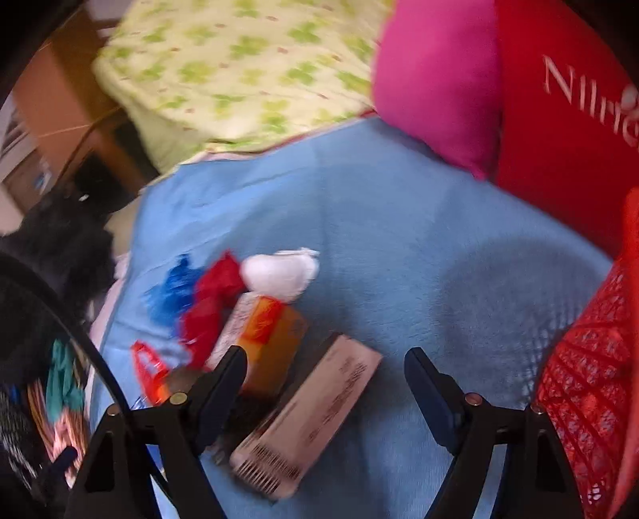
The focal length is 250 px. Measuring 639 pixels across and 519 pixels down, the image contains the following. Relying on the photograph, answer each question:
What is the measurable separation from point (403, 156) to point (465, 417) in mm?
361

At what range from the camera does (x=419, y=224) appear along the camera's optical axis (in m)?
0.241

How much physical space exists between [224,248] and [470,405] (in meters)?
0.363

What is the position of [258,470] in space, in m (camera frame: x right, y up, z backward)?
(-0.038, -0.109, -0.108)

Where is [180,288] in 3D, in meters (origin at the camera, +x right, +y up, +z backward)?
(-0.167, -0.007, -0.251)

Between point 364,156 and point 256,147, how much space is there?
0.360m

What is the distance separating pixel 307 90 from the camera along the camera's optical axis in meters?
0.554

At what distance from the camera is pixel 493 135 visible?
0.683ft

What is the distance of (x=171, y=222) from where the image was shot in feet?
1.582

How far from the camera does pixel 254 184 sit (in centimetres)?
44.3

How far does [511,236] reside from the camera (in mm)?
196

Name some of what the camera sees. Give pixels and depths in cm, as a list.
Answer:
- flat box [312, 419]: 13.5 cm

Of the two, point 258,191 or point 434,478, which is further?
point 258,191

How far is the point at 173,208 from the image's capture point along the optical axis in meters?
0.483

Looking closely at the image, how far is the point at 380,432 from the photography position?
5.96 inches

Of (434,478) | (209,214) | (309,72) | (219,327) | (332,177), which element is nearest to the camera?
(434,478)

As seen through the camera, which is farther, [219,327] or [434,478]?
[219,327]

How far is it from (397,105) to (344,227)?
271 mm
